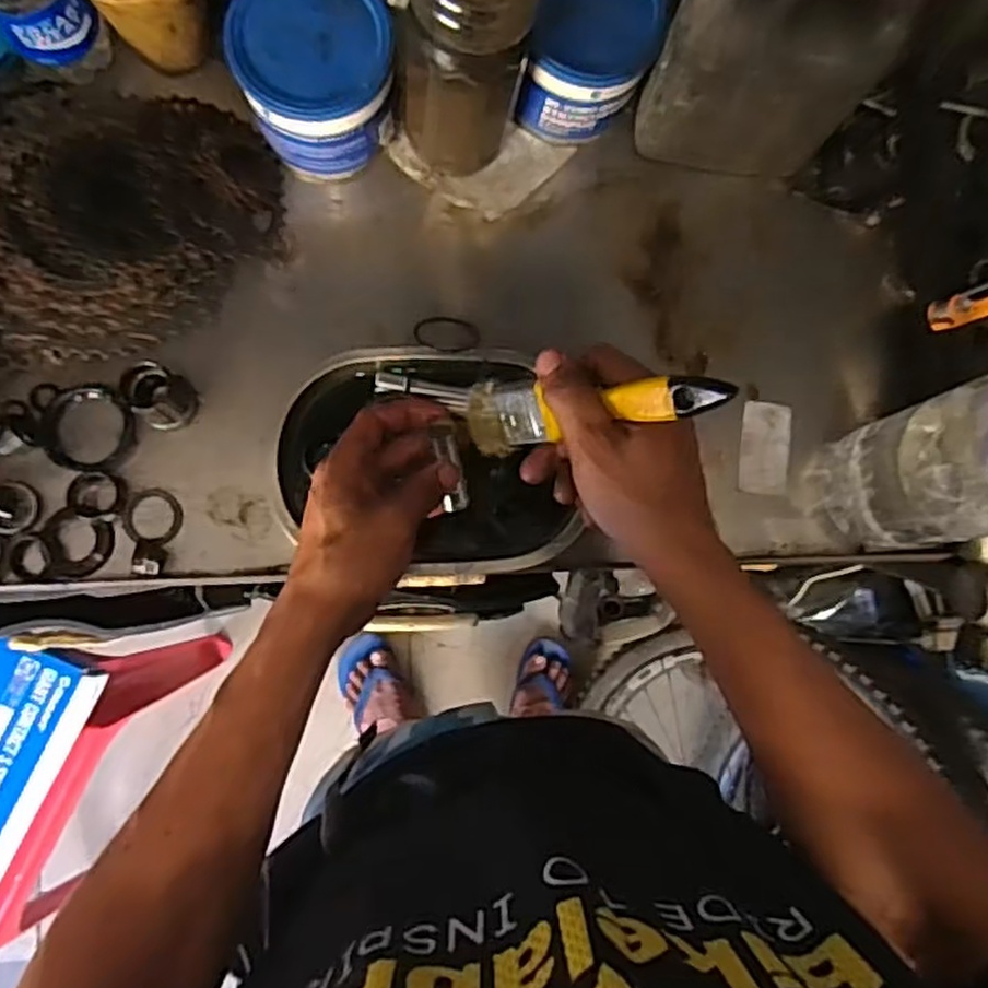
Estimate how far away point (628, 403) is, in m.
0.433
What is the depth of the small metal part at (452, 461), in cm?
52.3
